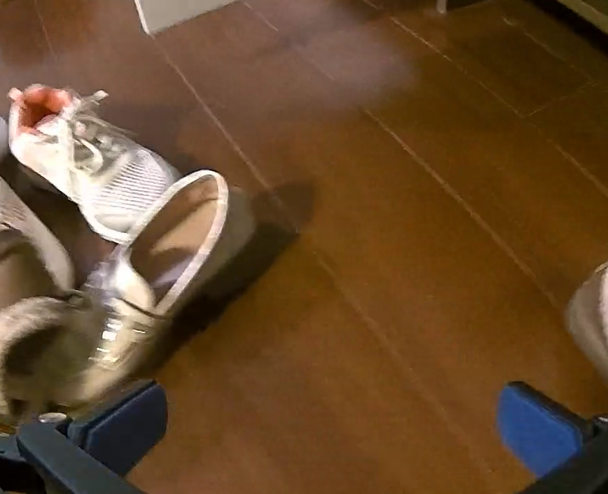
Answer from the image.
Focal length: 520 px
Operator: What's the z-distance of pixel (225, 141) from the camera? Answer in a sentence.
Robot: In this image, the depth of pixel (225, 141) is roughly 55.4 cm.
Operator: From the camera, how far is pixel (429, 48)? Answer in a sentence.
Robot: The depth of pixel (429, 48) is 62.3 cm.
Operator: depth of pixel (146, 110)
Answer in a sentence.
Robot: By my estimate, pixel (146, 110) is 59.6 cm from the camera.
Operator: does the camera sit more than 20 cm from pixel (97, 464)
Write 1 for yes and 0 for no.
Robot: 0
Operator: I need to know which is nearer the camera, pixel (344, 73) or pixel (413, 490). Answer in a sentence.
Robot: Measured from the camera, the closer of pixel (344, 73) and pixel (413, 490) is pixel (413, 490).
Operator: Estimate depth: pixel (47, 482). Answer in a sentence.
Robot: In camera coordinates, pixel (47, 482) has a depth of 7.6 cm.
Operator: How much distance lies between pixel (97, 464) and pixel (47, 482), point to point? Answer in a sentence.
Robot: The actual distance between pixel (97, 464) and pixel (47, 482) is close to 1.1 cm.
